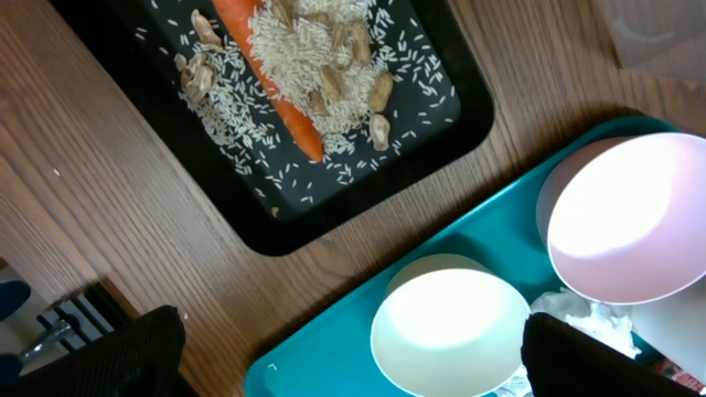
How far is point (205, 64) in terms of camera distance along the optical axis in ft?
0.797

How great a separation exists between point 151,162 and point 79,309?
0.477 ft

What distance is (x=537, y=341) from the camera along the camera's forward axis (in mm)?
89

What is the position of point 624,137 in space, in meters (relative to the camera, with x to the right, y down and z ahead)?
(0.189, -0.043, 0.248)

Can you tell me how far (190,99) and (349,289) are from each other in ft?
0.634

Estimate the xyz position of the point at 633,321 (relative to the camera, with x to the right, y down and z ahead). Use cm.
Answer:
(21.4, 9.3, 27.1)

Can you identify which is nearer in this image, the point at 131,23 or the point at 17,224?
the point at 131,23

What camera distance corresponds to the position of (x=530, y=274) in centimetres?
29.5

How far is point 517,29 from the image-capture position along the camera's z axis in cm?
23.3

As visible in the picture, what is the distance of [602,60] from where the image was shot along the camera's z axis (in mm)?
238

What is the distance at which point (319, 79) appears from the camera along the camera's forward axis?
0.226m

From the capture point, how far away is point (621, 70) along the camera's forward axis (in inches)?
9.48

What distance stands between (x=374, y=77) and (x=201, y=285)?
226 mm

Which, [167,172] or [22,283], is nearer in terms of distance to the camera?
[167,172]

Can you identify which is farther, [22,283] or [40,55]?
[22,283]

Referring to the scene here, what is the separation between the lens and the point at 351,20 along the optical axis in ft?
0.739

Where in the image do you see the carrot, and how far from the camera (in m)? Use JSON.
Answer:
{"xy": [280, 105], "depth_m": 0.233}

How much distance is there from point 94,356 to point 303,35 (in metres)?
0.197

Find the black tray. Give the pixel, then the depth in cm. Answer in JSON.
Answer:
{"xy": [425, 131], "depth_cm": 25.7}
